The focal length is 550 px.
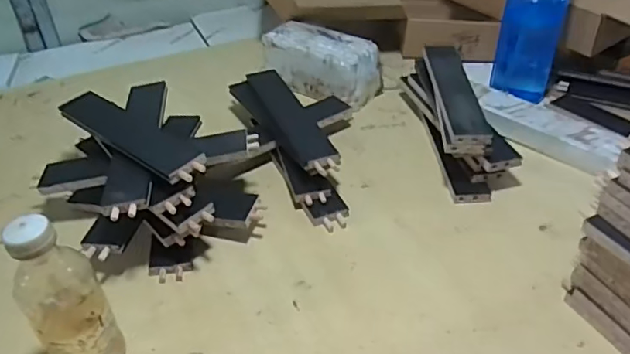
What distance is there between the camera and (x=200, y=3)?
137.8 centimetres

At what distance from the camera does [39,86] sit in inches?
43.81

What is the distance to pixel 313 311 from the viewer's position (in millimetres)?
660

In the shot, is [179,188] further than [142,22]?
No

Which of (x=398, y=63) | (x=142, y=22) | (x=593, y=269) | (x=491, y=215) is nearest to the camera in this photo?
(x=593, y=269)

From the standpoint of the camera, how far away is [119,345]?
60.9 cm

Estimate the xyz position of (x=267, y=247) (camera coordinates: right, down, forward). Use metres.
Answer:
(-0.064, 0.096, 0.742)

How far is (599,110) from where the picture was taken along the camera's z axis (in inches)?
39.15

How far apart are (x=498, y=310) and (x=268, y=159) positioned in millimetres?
423

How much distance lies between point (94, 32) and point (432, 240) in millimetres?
975

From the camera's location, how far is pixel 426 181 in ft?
2.795

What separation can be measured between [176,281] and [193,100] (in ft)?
1.360

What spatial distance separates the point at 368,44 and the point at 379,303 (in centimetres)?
52.1

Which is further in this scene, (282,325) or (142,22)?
(142,22)

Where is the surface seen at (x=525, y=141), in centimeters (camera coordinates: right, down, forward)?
(34.3, -5.7, 89.4)

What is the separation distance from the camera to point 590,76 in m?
1.071

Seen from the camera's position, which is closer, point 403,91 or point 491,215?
point 491,215

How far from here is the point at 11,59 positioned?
1216 millimetres

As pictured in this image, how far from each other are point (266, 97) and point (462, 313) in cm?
47.5

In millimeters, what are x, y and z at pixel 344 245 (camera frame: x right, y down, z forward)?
(40, 93, 748)

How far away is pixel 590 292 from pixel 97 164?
67.9 centimetres

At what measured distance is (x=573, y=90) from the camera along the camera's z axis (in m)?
1.049

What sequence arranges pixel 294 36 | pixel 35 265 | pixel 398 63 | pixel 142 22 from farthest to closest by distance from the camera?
pixel 142 22, pixel 398 63, pixel 294 36, pixel 35 265
